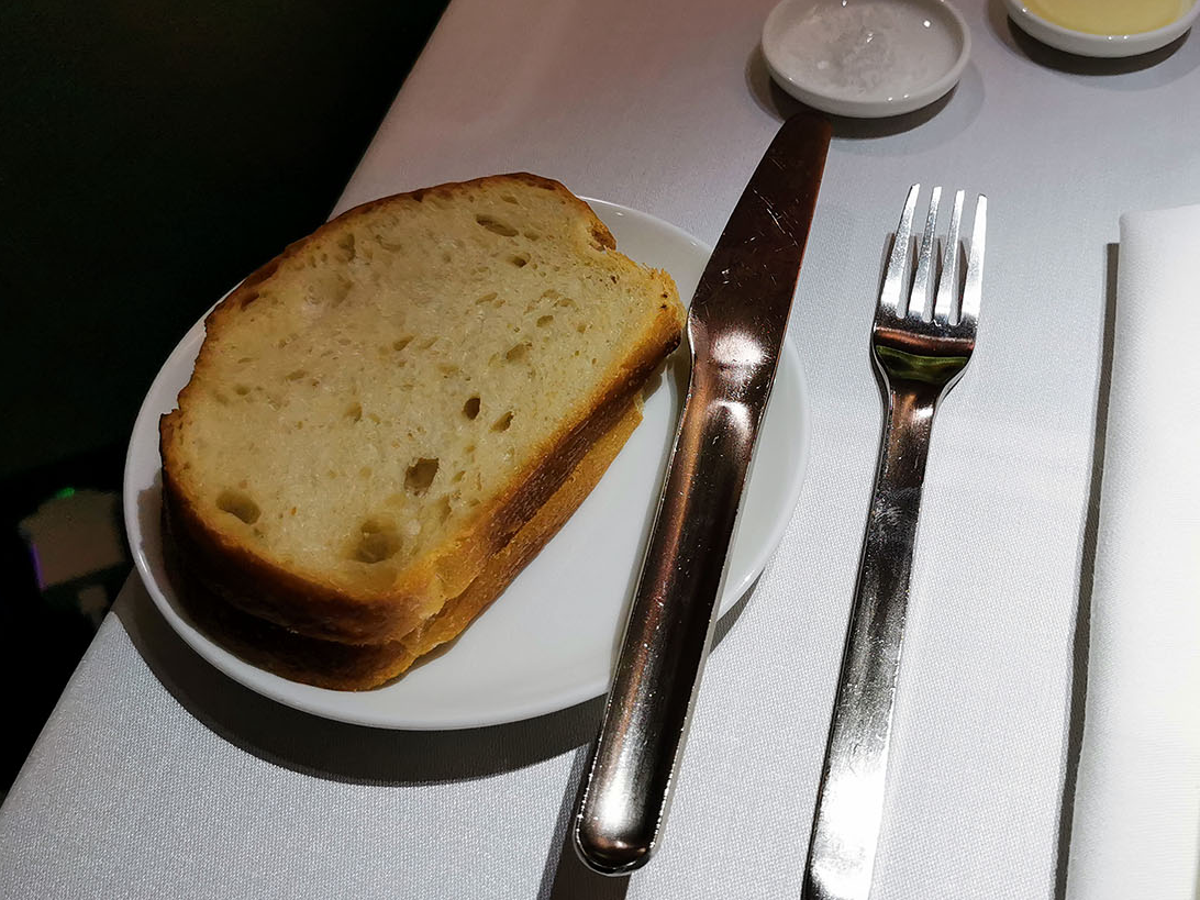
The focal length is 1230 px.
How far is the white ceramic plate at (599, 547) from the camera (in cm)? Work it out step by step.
Opposite edges: (127, 466), (806, 466)
Actual size across the line of sight ≈ 13.7 cm
Apparent size = 806 - 127 = 679 px
Distance = focal length × actual size / apparent size = 1230 × 13.7 / 679 = 24.8 cm
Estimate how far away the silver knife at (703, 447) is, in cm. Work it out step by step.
Opposite edges: (785, 120), (607, 874)
Actual size across the line of sight ≈ 15.5 cm
Apparent size = √((785 - 607)² + (874 - 120)²) = 775 px
Distance = focal length × actual size / apparent size = 1230 × 15.5 / 775 = 24.6 cm
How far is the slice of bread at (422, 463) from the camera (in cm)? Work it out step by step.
Opposite edges: (580, 197), (206, 621)
Actual size across the line of sight ≈ 12.1 cm
Apparent size = √((580 - 206)² + (621 - 197)²) = 565 px
Distance = focal length × actual size / apparent size = 1230 × 12.1 / 565 = 26.3 cm
